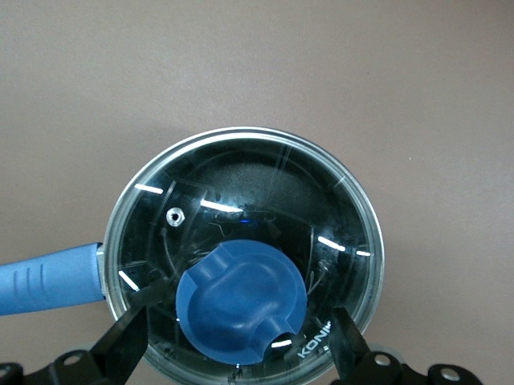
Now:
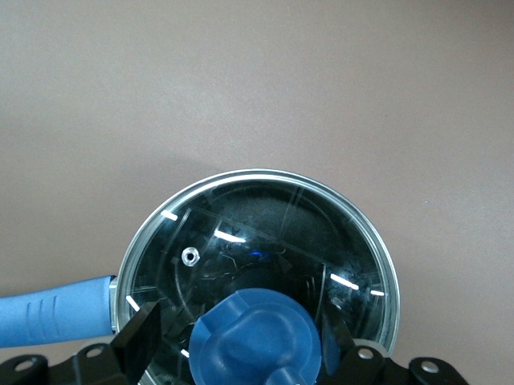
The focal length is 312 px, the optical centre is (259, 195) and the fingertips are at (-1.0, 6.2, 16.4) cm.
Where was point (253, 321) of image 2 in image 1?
[239, 273]
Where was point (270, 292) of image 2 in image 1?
[254, 243]
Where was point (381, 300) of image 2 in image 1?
[366, 260]
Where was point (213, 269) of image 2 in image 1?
[201, 238]
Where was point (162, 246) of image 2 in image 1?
[150, 215]
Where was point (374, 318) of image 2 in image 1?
[360, 277]
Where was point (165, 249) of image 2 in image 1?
[153, 220]
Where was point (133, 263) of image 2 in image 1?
[118, 229]
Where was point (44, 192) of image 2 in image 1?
[24, 167]
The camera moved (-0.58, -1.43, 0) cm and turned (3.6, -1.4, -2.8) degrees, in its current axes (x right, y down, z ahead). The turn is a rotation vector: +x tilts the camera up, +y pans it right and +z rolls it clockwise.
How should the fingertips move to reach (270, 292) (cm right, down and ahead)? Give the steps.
Same point in image 1: (254, 243)
Lens distortion: small
Corrected for the turn = (254, 243) rotated by (-3.6, 1.4, 2.8) degrees = (259, 263)
Parallax in y = 263 - 292 = -29 px
Pixels from centre = 263 - 195 = 68 px
Depth = (focal length · move down - pixels from centre · move ahead) / parallax = (312 · (-1.43) - 68 · 0) / (-29) = (-446.16 - 0) / (-29) = -446.16 / (-29) = 15.4 cm
Right of the camera = (x - centre x) · depth / focal length = (270 - 259) · 15.4 / 312 = 0.5 cm
Down from the camera = (y - centre y) · depth / focal length = (292 - 195) · 15.4 / 312 = 4.8 cm
Offset = (right, down, depth) - fingertips = (0.5, 4.8, 15.4) - (-1.0, 6.2, 16.4) = (1.5, -1.4, -1.0) cm
Between the fingers? maybe
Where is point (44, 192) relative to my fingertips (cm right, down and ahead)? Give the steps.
Same point in image 1: (24, 167)
Lens distortion: small
Corrected for the turn = (24, 167) rotated by (-3.6, 1.4, 2.8) degrees = (38, 176)
Parallax in y = 176 - 192 = -16 px
Pixels from centre = 176 - 195 = -19 px
Depth = (focal length · move down - pixels from centre · move ahead) / parallax = (312 · (-1.43) - (-19) · 0) / (-16) = (-446.16 - 0) / (-16) = -446.16 / (-16) = 27.9 cm
Right of the camera ≈ -19.4 cm
Down from the camera ≈ -0.4 cm
Offset = (right, down, depth) - fingertips = (-19.4, -0.4, 27.9) - (-1.0, 6.2, 16.4) = (-18.4, -6.6, 11.5) cm
Between the fingers? no
